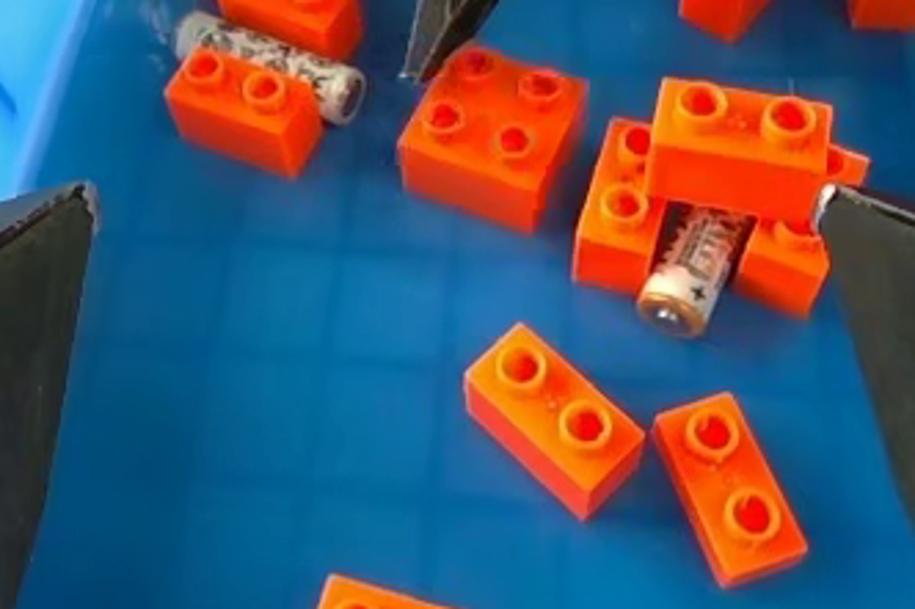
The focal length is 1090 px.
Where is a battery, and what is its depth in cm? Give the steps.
Pixel: (265, 56)
Edges: (178, 29), (360, 102)
Size in pixels = sqrt((360 - 178)**2 + (102 - 29)**2) = 196 px
True size ~ 4.6 cm
Depth = focal length * true size / size in pixels = 1090 * 4.6 / 196 = 25.6 cm
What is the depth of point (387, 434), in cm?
20.6
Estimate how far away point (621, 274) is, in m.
0.210
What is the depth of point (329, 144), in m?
0.241
